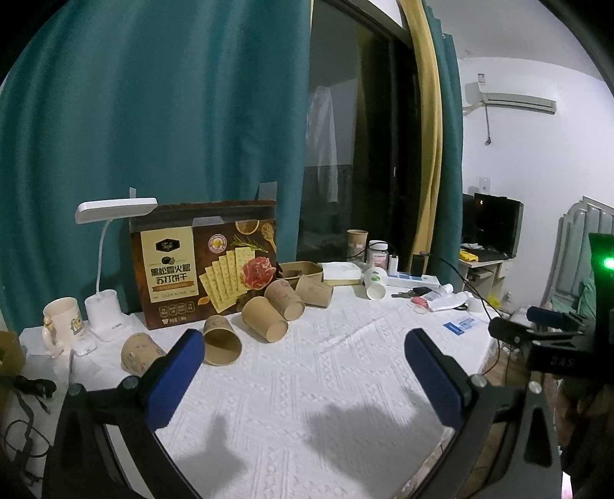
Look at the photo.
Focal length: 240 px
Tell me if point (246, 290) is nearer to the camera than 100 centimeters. Yes.
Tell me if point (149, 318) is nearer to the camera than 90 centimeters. Yes.
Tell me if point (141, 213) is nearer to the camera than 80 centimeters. Yes.
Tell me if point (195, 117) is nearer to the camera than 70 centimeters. Yes.
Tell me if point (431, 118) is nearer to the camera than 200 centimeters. Yes.
